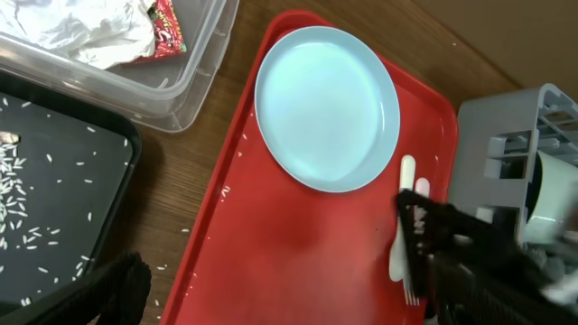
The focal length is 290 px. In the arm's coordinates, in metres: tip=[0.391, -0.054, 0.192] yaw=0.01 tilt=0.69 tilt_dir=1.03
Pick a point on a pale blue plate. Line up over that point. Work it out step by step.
Pale blue plate: pixel (328, 105)
Where the gripper would land: (205, 221)
Gap right in the picture ≈ 0.133 m
Gap up in the picture ≈ 0.131 m
Picture right, in the arm's axes = (cos(yaw), sin(yaw)) = (cos(0.01), sin(0.01)) = (1.000, 0.010)
Picture up, in the arm's axes = (-sin(yaw), cos(yaw)) = (-0.010, 1.000)
Move = gap right * picture right + gap up * picture up = 0.133 * (1.000, 0.010) + 0.131 * (-0.010, 1.000) = (0.132, 0.132) m
New position = tip + move = (0.391, -0.054) + (0.132, 0.132) = (0.523, 0.078) m
Distance to move = sqrt(0.132^2 + 0.132^2) = 0.187 m
Lined up before moving (within 0.02 m)? 0.187 >= 0.02, so no
